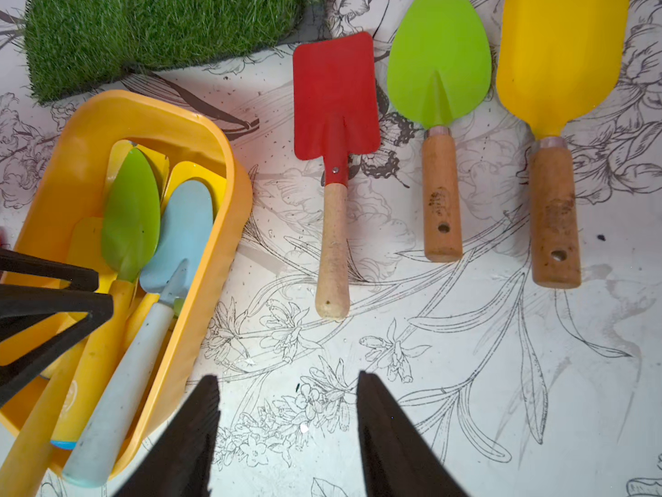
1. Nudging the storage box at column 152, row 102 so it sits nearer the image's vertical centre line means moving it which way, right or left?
right
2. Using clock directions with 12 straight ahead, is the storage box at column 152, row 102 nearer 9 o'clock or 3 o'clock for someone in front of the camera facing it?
3 o'clock
